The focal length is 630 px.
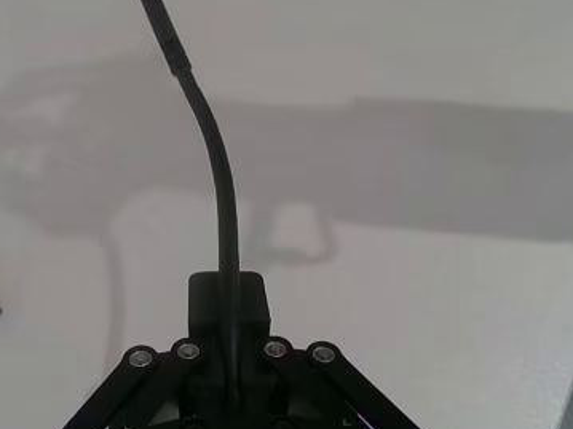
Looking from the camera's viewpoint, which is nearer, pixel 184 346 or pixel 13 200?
pixel 184 346

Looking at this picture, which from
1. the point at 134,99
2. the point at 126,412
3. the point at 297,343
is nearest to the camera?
the point at 126,412

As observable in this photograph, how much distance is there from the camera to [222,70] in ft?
1.048

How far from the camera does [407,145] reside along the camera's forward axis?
0.298 m

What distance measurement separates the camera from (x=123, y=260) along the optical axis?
0.258 m

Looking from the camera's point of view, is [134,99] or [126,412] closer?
[126,412]

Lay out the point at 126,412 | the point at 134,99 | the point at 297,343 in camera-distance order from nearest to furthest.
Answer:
the point at 126,412
the point at 297,343
the point at 134,99

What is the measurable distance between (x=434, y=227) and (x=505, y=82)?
3.71 inches

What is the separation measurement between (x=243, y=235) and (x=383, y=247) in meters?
0.059

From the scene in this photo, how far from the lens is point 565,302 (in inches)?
10.25

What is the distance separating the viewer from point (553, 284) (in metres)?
0.264

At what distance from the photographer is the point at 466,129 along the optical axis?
30.4 cm

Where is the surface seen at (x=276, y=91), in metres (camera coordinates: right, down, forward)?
(-0.005, -0.061, 0.313)

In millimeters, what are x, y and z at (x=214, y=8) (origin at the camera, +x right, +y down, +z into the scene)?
(-40, -114, 346)

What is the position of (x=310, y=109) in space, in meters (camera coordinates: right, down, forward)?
(0.011, -0.051, 0.307)

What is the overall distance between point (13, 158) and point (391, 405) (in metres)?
0.221

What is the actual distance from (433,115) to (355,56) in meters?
0.052

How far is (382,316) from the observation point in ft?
0.827

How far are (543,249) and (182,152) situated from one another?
160 millimetres

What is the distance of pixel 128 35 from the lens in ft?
1.095

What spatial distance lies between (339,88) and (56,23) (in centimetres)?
16.2

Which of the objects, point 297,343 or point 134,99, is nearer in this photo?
point 297,343

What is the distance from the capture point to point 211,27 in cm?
33.7
